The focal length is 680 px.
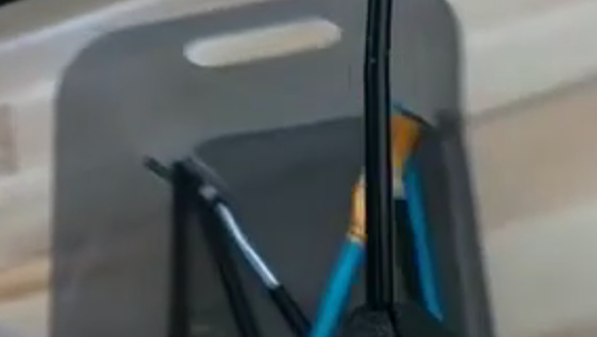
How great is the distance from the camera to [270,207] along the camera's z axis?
0.29 metres

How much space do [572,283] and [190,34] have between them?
0.21m

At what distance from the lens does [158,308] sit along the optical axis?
0.954ft

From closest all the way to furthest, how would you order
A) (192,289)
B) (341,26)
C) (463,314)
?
(463,314) < (192,289) < (341,26)

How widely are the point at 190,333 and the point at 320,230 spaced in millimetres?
70

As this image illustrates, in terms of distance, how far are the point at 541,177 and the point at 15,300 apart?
0.23 meters

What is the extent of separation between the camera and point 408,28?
1.006 ft

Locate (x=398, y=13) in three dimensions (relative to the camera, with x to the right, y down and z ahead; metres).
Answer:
(0.045, -0.069, 0.310)

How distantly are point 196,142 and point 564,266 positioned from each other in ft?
0.55

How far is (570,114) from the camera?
0.28 m

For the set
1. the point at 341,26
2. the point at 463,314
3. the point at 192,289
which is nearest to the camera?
the point at 463,314

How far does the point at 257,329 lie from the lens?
0.910 feet

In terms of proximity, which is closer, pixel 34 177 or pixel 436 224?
pixel 436 224

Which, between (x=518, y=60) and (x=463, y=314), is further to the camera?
(x=518, y=60)

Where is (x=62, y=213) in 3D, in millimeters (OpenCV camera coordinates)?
(-109, 21, 318)

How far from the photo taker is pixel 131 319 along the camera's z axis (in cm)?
29.2

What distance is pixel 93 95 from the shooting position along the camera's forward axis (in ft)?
1.10

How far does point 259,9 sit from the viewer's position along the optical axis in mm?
328

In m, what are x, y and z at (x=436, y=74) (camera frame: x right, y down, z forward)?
(0.060, -0.040, 0.296)

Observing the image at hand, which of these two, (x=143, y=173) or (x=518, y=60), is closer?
(x=518, y=60)

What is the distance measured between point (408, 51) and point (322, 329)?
4.99 inches

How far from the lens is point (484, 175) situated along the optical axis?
0.28 metres

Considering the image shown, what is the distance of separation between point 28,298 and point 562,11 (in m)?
0.27
